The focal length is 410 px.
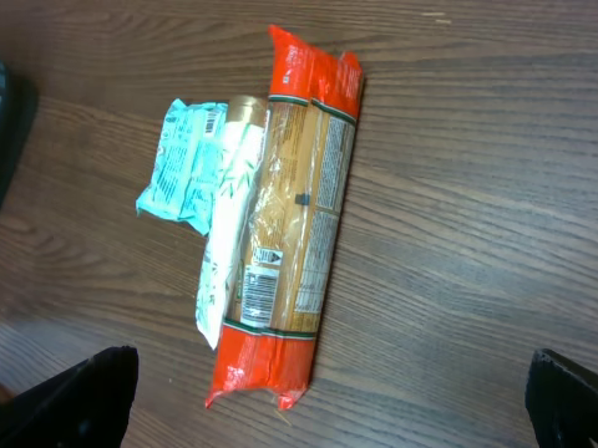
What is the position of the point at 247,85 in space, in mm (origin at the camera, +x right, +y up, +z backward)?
(-52, 141, -415)

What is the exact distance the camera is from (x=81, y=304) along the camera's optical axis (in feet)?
1.541

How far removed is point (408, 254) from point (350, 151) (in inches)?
4.03

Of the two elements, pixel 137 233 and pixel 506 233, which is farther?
pixel 137 233

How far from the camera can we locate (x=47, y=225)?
20.29 inches

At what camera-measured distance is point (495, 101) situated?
307 mm

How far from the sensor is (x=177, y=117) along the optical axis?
1.358 ft

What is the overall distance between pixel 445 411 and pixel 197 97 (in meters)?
0.381

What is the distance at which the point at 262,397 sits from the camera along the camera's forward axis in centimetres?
35.7

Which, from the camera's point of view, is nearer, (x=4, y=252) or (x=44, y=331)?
(x=44, y=331)

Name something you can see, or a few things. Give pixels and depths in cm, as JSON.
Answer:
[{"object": "pasta packet", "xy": [295, 237], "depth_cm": 31.7}, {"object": "barcode", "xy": [261, 289], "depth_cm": 30.9}]

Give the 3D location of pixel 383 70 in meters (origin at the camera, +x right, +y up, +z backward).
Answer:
(0.075, 0.136, -0.352)

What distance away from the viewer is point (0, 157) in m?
0.538

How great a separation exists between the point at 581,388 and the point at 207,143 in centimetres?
36.8

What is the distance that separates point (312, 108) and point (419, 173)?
10.1 centimetres

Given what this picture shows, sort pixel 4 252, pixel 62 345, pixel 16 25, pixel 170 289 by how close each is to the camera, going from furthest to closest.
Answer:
pixel 16 25
pixel 4 252
pixel 62 345
pixel 170 289

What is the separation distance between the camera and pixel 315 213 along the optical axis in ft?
1.060

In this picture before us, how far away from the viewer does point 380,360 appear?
317 mm
